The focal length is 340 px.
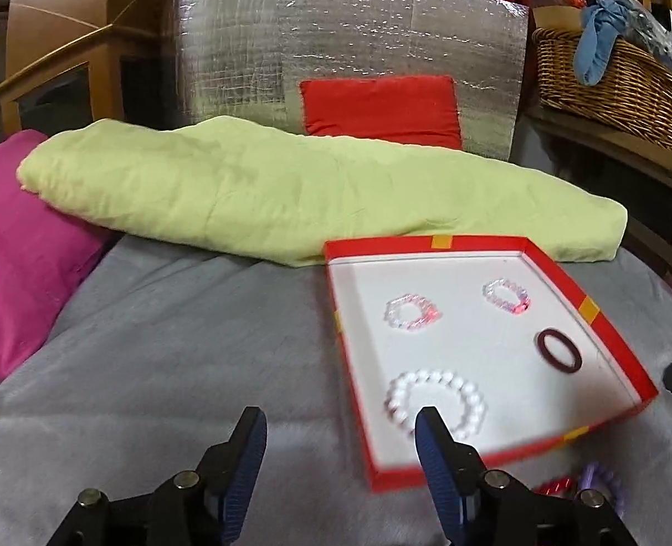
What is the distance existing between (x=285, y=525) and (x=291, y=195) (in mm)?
316

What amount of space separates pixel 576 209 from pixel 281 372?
48.1cm

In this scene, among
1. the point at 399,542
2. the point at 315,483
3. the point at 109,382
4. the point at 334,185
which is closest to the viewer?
the point at 399,542

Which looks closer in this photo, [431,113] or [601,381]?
[601,381]

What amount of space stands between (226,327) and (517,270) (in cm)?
33.5

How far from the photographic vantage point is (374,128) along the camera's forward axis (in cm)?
80.9

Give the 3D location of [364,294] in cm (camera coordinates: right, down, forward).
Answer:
(2.8, 2.1, 33.1)

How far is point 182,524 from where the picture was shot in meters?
0.05

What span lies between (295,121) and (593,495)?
3.172 ft

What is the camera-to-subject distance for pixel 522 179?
18.23 inches

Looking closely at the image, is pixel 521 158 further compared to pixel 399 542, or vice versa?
pixel 521 158

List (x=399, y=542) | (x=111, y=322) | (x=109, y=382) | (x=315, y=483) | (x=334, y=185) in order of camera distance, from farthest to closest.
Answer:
(x=334, y=185) → (x=111, y=322) → (x=109, y=382) → (x=315, y=483) → (x=399, y=542)

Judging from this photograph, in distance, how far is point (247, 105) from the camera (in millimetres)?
855

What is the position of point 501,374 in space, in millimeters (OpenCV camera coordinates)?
(133, 77, 240)

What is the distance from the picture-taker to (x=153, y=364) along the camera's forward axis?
25.0 centimetres

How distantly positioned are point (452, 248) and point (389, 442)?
264 millimetres

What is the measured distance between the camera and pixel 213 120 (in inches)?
24.32

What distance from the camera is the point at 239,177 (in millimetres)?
365

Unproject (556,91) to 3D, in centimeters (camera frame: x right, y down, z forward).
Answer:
(52.4, -47.0, 61.3)

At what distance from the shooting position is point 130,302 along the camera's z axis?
1.036 feet

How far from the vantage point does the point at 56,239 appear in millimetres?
314

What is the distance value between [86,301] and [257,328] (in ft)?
0.73

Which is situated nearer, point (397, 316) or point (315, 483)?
point (315, 483)
